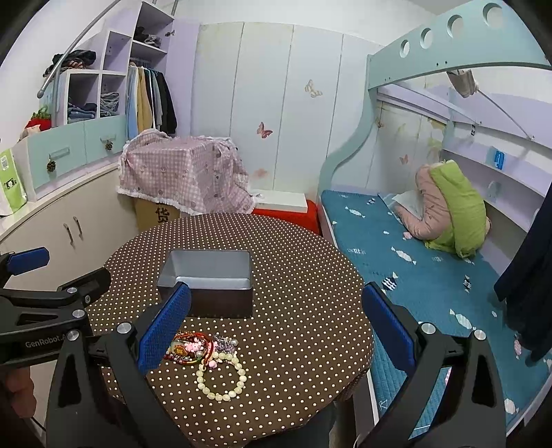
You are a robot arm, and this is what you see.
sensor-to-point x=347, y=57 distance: 1.206 metres
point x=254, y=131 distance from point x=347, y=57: 0.992 metres
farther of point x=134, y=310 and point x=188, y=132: point x=188, y=132
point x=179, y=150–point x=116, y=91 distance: 0.721 metres
